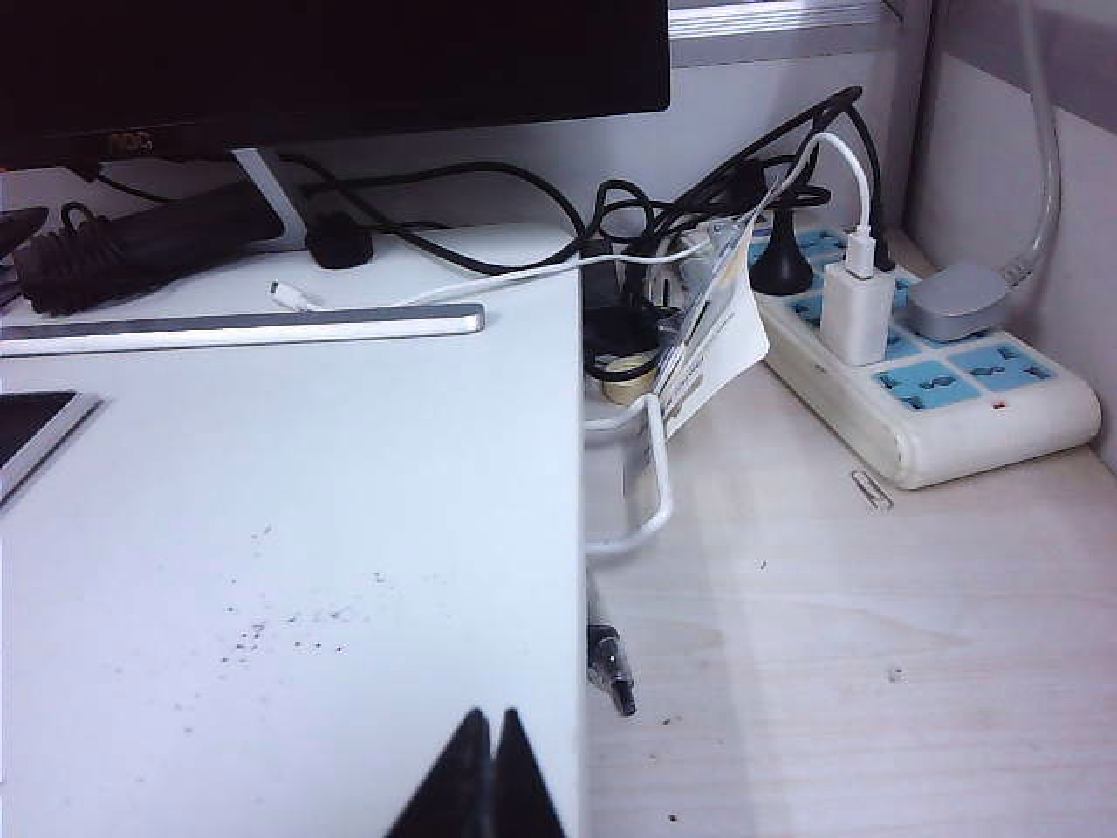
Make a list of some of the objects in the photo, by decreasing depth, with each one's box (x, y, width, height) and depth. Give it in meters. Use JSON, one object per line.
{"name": "black cable", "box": [281, 154, 373, 122], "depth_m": 0.553}
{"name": "black cable", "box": [625, 86, 265, 214], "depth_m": 0.537}
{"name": "black power plug", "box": [749, 208, 64, 89], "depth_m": 0.443}
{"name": "white charging cable", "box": [269, 281, 57, 32], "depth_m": 0.422}
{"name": "black cable", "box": [583, 351, 78, 31], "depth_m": 0.409}
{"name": "tape roll", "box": [602, 353, 56, 54], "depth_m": 0.400}
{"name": "black computer monitor", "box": [0, 0, 668, 168], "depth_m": 0.385}
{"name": "gray power plug", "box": [908, 262, 103, 80], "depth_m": 0.376}
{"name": "white USB charger", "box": [820, 225, 74, 140], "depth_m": 0.358}
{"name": "white charging cable", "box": [394, 133, 480, 173], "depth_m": 0.351}
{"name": "white power strip", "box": [756, 227, 345, 262], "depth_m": 0.337}

